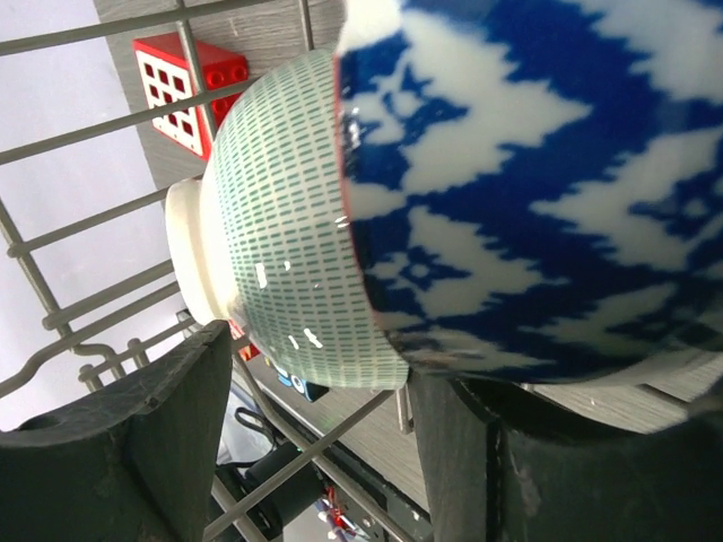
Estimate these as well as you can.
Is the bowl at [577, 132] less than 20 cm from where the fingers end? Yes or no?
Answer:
yes
